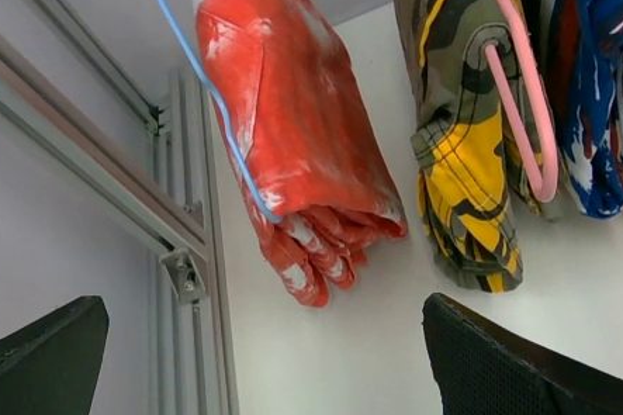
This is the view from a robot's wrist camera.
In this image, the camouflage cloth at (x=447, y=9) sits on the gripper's right.
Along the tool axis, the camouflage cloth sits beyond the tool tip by 17.5 centimeters.
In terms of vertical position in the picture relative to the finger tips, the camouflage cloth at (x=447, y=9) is further up.
